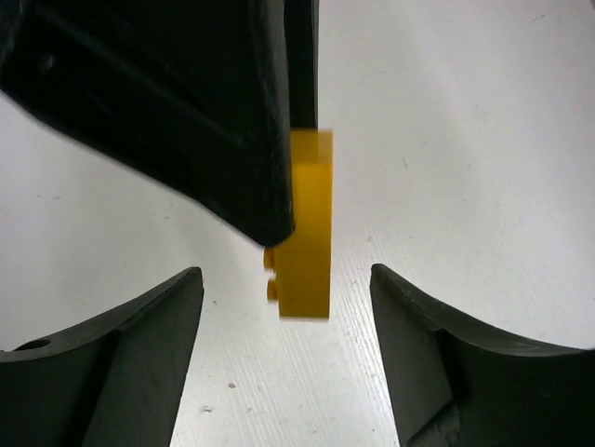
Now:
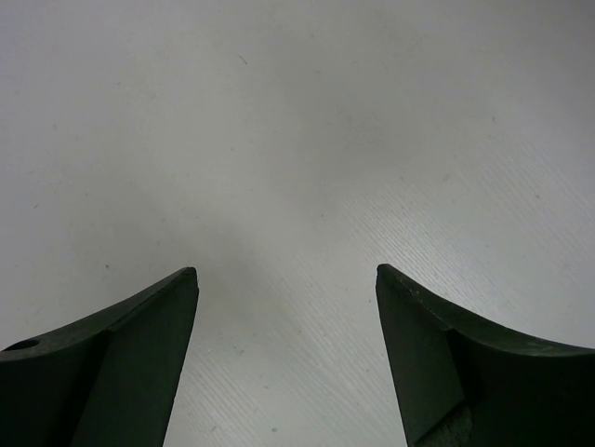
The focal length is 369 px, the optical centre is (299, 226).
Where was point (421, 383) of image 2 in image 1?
on the gripper
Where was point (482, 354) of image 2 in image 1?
on the gripper
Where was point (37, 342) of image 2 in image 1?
on the gripper
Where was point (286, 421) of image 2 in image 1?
out of view
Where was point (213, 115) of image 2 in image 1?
[362, 203]
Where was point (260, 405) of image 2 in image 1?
out of view
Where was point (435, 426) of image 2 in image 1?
on the gripper
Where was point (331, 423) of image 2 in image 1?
out of view
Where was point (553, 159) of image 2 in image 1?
out of view
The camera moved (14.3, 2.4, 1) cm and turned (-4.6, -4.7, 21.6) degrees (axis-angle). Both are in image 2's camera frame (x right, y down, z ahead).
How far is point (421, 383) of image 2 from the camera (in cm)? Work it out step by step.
In image 1: it moves with the camera, so can't triangulate
Depth by eye ≈ 9.6 cm
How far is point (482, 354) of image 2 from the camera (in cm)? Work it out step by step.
In image 1: it moves with the camera, so can't triangulate
Depth by eye ≈ 6.4 cm
